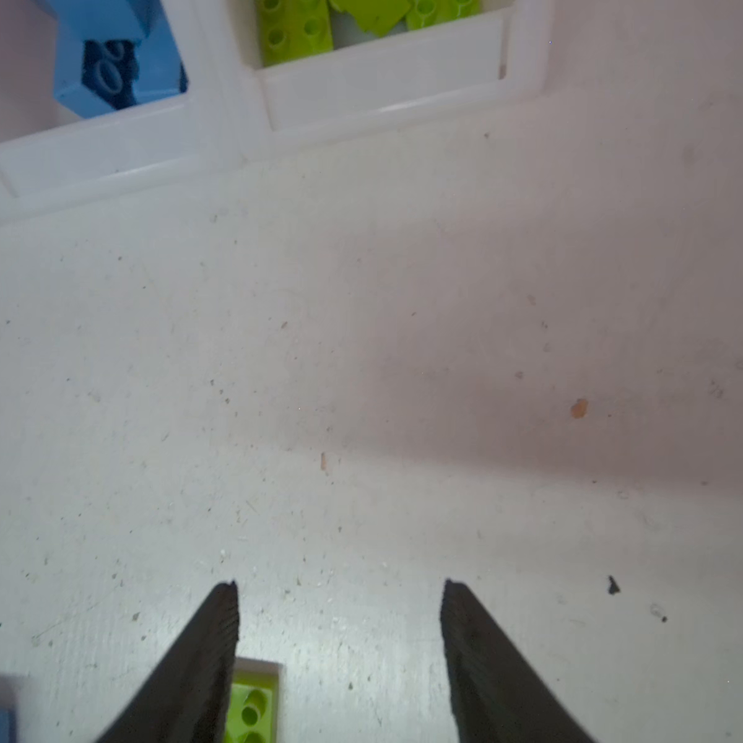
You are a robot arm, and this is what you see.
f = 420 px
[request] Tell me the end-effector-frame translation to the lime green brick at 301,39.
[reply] left: 1 cm, up: 13 cm and forward: 16 cm
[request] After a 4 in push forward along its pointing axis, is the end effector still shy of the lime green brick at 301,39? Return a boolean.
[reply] true
